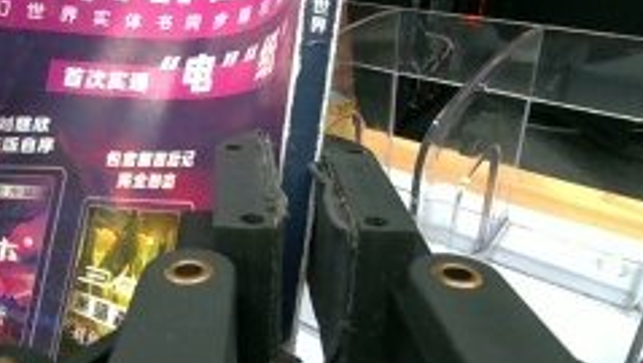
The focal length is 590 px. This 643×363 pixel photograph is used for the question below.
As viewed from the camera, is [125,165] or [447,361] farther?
[125,165]

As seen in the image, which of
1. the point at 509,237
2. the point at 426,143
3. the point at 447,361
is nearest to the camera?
the point at 447,361

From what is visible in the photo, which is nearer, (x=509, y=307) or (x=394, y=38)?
(x=509, y=307)

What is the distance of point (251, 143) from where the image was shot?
0.371 feet

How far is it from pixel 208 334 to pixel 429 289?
0.028 metres

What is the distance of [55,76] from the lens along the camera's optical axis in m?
0.145

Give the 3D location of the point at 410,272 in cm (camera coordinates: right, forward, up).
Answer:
(1.1, 7.8, -1.2)

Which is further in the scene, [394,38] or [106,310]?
[394,38]

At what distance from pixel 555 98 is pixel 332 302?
263 millimetres

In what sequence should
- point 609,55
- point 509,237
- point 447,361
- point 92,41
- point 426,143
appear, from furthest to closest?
point 509,237, point 609,55, point 426,143, point 92,41, point 447,361

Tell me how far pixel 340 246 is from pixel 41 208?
9.8 cm

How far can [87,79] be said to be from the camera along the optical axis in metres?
0.147

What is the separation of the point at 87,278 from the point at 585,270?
0.897ft

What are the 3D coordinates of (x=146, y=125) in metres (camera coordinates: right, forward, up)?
(-0.046, 0.150, 0.015)

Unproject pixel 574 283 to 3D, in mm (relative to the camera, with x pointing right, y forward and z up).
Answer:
(130, 326, -53)

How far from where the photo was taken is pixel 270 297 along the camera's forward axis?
8.1cm

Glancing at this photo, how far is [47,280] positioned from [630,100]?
0.909ft

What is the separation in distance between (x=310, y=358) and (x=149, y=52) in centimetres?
18.2

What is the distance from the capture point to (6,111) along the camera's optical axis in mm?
144

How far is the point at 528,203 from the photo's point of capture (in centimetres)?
40.7

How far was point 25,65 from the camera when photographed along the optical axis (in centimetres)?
14.3

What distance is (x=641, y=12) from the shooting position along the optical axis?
140.4 centimetres

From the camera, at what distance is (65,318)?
153 mm
